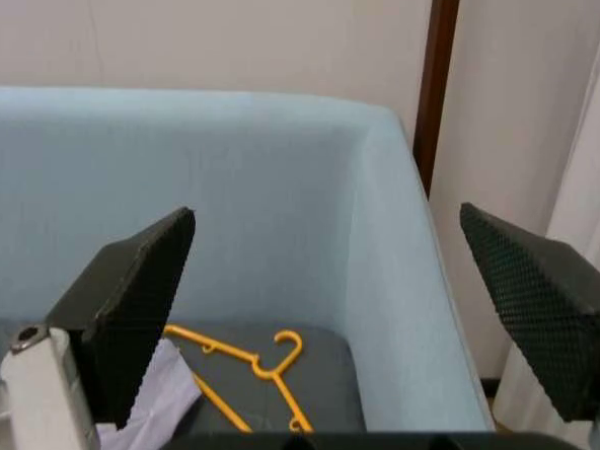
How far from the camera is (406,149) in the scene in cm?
64.2

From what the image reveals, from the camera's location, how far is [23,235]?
706mm

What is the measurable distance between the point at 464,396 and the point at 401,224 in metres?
0.219

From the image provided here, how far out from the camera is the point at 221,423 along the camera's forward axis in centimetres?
51.7

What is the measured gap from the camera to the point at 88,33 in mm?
704

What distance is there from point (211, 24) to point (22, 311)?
65.8 centimetres

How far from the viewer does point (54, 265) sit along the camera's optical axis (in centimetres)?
72.4

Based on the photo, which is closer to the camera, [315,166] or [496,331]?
[315,166]

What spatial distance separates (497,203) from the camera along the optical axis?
84.5 cm

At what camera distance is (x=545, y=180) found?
82.7 cm

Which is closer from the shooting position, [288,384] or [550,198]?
[288,384]

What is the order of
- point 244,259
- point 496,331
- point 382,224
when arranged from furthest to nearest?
point 496,331 → point 244,259 → point 382,224

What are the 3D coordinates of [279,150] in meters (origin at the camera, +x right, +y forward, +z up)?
(-0.042, 0.661, 0.113)

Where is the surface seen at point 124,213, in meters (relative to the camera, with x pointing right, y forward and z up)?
(-0.373, 0.694, 0.019)

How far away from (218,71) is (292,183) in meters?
0.263

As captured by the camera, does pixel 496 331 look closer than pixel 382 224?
No

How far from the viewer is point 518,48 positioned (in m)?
0.732

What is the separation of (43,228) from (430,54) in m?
0.845

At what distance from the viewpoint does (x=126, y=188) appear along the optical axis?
0.680 meters

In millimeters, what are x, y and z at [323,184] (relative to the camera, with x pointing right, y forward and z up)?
(49, 678, 62)

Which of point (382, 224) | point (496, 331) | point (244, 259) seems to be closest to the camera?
point (382, 224)

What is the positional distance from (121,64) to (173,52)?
122 mm

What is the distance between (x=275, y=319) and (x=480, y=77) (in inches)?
24.89
